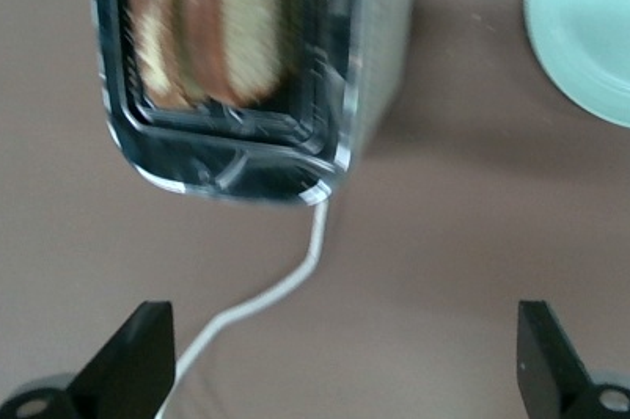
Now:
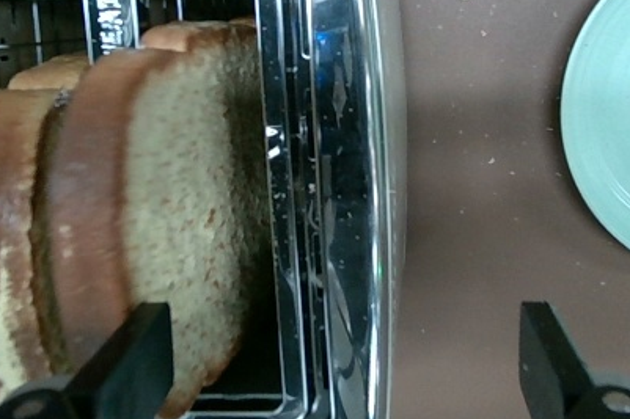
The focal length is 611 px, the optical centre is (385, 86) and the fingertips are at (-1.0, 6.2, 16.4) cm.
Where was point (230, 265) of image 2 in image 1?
[272, 36]
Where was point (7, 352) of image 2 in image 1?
[153, 50]
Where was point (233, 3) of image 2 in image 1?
out of view
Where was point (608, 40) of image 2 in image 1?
out of view
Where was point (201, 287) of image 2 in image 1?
[256, 41]
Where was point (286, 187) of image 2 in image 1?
out of view
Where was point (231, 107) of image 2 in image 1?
out of view
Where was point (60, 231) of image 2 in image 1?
out of view
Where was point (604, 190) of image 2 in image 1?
[555, 49]
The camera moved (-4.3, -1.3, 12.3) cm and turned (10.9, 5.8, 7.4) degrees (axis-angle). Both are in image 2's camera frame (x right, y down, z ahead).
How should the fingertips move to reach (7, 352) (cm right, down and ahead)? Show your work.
In image 1: (153, 50)
Lens distortion: small
Corrected for the turn = (153, 50) rotated by (-10.9, -5.8, -7.4) degrees = (81, 204)
Disparity in y = 204 - 352 = -148 px
Pixels from centre = 204 - 86 = 118 px
Depth = (focal length * move down - pixels from centre * move ahead) / disparity = (611 * (-1.3) - 118 * 12.3) / (-148) = (-794.3 - 1451.4) / (-148) = -2245.7 / (-148) = 15.2 cm
Right of the camera ≈ -9.6 cm
Down from the camera ≈ 6.7 cm
From the fingertips = (right, down, depth) - fingertips = (-9.6, 6.7, 15.2) - (-1.0, 6.2, 16.4) = (-8.6, 0.5, -1.2) cm
If I closed now, would that point be between the fingertips? no
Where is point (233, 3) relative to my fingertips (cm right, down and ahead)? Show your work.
In image 1: out of view, so can't triangulate
Depth by eye ≈ 19.2 cm
Right of the camera = (x - centre x) * depth / focal length = (233 - 385) * 19.2 / 611 = -4.8 cm
Down from the camera = (y - centre y) * depth / focal length = (3 - 86) * 19.2 / 611 = -2.6 cm
From the fingertips = (right, down, depth) - fingertips = (-4.8, -2.6, 19.2) - (-1.0, 6.2, 16.4) = (-3.8, -8.8, 2.8) cm
If I closed now, would that point be between the fingertips? no
